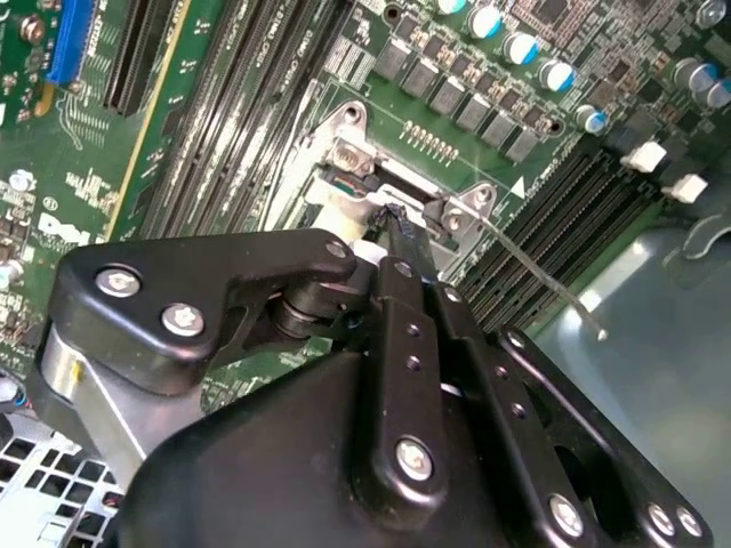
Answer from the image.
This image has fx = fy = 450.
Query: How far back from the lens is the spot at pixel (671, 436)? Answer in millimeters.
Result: around 137 mm
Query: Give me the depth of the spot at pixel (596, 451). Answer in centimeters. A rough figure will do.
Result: around 10 cm
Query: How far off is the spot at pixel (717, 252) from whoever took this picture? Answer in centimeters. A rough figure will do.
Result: around 15 cm
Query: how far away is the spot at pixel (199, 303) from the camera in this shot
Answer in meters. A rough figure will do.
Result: around 0.08 m
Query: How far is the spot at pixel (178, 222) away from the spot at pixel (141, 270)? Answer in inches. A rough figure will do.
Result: around 4 in
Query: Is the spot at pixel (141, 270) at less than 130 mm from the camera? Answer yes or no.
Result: yes
